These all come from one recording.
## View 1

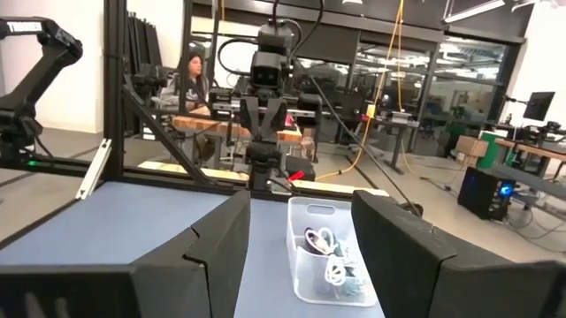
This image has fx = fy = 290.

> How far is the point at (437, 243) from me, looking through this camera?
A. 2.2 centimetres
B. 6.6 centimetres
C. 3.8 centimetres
B. 6.6 centimetres
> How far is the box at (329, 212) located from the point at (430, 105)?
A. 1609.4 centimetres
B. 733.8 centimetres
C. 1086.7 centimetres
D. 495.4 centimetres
D. 495.4 centimetres
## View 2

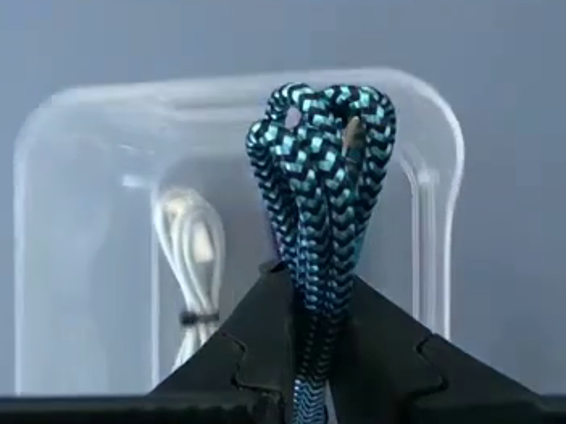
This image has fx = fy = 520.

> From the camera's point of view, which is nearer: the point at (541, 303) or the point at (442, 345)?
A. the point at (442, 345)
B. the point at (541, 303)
A. the point at (442, 345)
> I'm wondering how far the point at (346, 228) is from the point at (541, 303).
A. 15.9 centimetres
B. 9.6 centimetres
A. 15.9 centimetres
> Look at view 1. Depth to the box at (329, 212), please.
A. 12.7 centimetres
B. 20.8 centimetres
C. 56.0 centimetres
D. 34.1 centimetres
C. 56.0 centimetres
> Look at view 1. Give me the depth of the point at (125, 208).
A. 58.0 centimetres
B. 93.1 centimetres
A. 58.0 centimetres
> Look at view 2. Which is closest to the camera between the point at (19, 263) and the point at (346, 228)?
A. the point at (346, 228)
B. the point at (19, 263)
A. the point at (346, 228)
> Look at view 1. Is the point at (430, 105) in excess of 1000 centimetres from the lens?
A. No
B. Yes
A. No
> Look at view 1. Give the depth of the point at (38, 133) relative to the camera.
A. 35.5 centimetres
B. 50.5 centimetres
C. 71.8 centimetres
C. 71.8 centimetres
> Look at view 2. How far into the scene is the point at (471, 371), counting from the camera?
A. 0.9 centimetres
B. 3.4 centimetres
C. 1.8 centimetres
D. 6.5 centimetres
D. 6.5 centimetres
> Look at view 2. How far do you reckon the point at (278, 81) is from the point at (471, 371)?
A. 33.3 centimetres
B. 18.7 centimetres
B. 18.7 centimetres
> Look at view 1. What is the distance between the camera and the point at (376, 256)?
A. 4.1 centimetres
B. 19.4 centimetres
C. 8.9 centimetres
C. 8.9 centimetres
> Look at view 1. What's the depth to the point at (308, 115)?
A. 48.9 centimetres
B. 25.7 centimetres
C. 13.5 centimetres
A. 48.9 centimetres
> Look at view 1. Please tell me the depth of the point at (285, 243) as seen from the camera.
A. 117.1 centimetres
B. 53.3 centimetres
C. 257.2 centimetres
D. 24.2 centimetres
B. 53.3 centimetres
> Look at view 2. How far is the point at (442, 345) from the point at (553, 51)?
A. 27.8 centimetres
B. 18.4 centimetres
B. 18.4 centimetres
